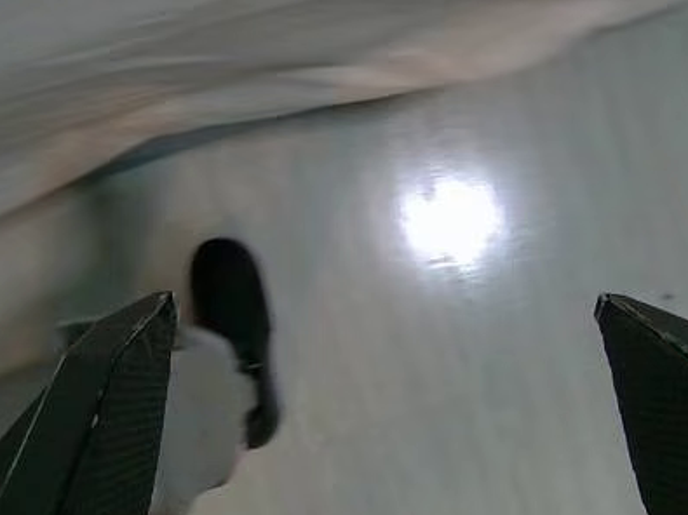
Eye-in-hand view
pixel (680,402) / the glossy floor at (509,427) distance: 58.4 centimeters
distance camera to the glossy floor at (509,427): 64.7 centimeters
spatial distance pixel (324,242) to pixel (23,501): 56.5 centimeters
